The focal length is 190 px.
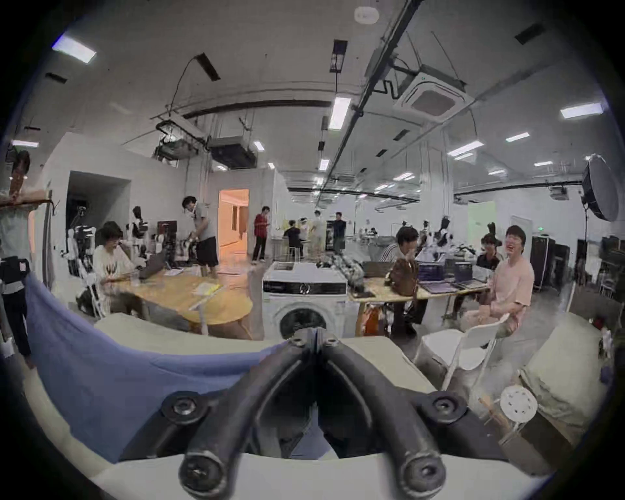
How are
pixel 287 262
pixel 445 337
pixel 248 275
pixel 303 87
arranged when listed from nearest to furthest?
pixel 445 337, pixel 287 262, pixel 303 87, pixel 248 275

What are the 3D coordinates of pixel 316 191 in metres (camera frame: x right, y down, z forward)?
(0.197, -2.573, 7.900)

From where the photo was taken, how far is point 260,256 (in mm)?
5415

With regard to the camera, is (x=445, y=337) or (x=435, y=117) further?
(x=435, y=117)

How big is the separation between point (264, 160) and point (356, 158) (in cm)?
424.7

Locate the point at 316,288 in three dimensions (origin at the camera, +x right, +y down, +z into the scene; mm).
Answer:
(28, 255, 1229)

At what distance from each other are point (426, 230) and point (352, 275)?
4199mm

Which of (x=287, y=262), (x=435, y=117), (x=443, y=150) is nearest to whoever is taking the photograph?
(x=287, y=262)

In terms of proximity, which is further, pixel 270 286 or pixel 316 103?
pixel 316 103

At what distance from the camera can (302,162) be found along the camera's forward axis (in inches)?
304.68

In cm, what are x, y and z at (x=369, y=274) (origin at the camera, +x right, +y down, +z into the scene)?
(49.3, 21.0, 155.0)

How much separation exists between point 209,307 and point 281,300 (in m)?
0.883

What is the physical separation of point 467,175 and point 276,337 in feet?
27.927

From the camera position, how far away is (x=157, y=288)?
104.5cm

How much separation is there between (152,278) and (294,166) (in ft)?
25.147

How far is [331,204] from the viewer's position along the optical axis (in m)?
7.985

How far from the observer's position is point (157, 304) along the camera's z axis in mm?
872

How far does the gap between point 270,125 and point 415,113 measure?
5566mm

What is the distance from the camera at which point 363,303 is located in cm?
131.3

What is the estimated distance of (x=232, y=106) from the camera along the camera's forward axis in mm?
2848

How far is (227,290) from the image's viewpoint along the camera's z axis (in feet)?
6.856

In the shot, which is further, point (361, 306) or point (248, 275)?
point (248, 275)

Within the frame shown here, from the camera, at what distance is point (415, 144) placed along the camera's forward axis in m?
5.551
